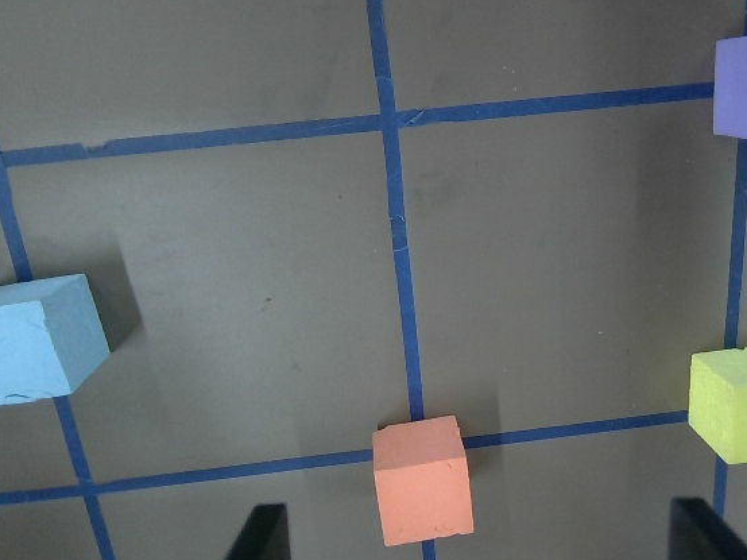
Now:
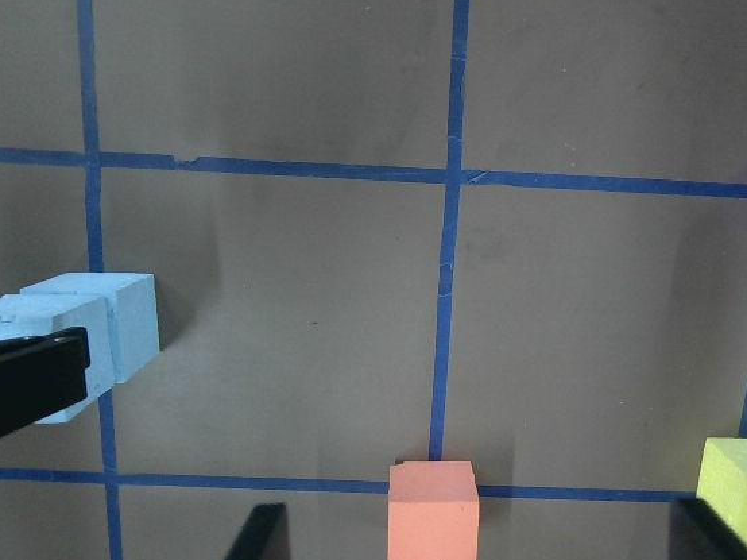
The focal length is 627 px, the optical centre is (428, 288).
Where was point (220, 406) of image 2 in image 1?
[185, 400]
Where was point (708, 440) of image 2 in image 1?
[694, 356]
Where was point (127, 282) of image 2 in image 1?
[56, 287]
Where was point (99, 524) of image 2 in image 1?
[85, 536]
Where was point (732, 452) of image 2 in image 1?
[719, 366]
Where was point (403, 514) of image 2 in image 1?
[391, 481]
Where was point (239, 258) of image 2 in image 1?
[174, 243]
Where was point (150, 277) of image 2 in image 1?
[81, 277]
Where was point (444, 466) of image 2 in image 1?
[427, 424]
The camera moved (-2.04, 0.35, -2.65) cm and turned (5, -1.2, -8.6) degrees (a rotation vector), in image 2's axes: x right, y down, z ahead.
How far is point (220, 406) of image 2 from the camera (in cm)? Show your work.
Same point in image 1: (185, 400)
Lens distortion: small
Without the rotation = (185, 400) rotated by (-5, 1.2, 8.6) degrees = (178, 419)
Disparity in x = 178 − 220 = -42 px
Pixels from centre = 178 − 428 = -250 px
Depth = (focal length × move right − pixels from centre × move ahead) / disparity = (627 × (-2.04) − (-250) × (-2.65)) / (-42) = (-1279.08 − 662.5) / (-42) = -1941.58 / (-42) = 46.2 cm
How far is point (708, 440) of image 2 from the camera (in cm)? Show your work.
Same point in image 1: (694, 356)
Lens distortion: small
Without the rotation = (694, 356) rotated by (-5, 1.2, 8.6) degrees = (696, 454)
Disparity in y = 454 − 440 = 14 px
Pixels from centre = 454 − 288 = 166 px
Depth = (focal length × move down − pixels from centre × move ahead) / disparity = (627 × 0.35 − 166 × (-2.65)) / 14 = (219.45 − (-439.9)) / 14 = 659.35 / 14 = 47.1 cm
